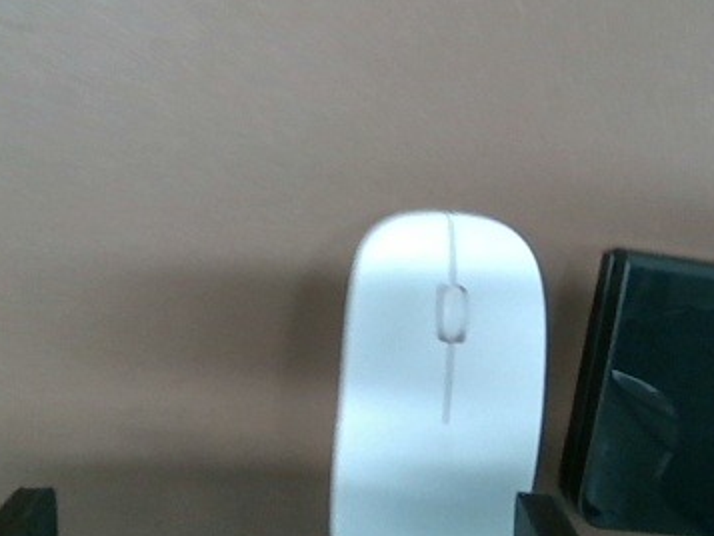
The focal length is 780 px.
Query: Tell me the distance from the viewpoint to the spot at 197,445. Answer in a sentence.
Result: The z-distance from the camera to the spot at 197,445 is 23.7 centimeters.
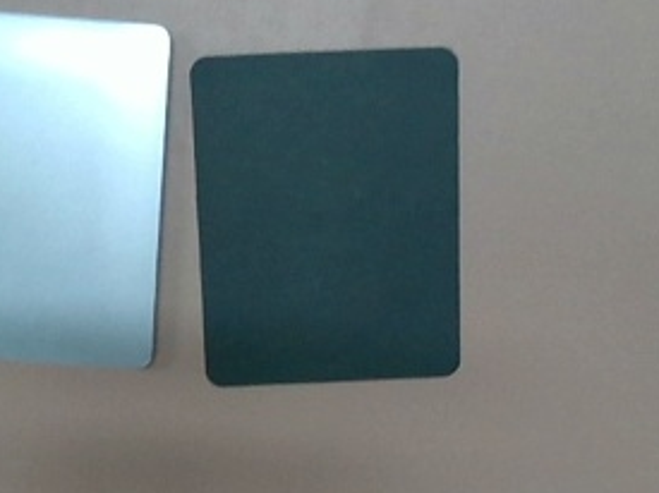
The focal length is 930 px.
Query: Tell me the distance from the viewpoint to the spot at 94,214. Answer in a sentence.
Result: The z-distance from the camera to the spot at 94,214 is 55.9 centimeters.
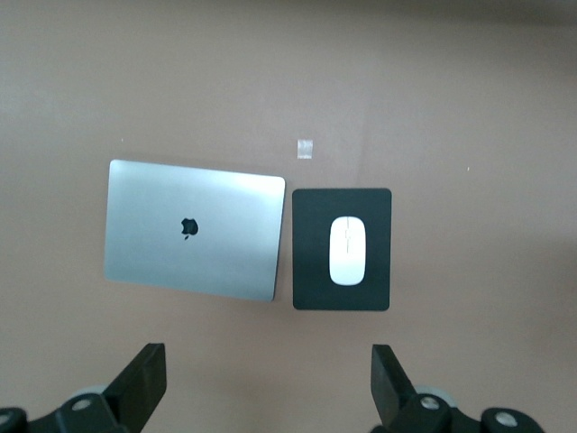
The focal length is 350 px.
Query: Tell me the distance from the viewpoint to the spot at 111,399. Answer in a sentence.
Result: The z-distance from the camera to the spot at 111,399 is 11.4 centimeters.
